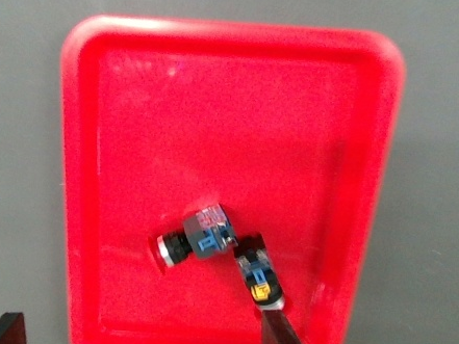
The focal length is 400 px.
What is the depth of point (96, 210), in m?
0.376
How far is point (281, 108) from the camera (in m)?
0.345
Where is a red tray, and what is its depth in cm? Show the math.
Location: (263, 121)
Edge pixels: (65, 189), (373, 209)
Apparent span = sqrt((373 - 65)**2 + (209 - 189)**2) = 309 px
Real span ~ 26.5 cm
Distance from the camera = focal length * real span / apparent span = 400 * 26.5 / 309 = 34.3 cm
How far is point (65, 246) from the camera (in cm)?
39.3
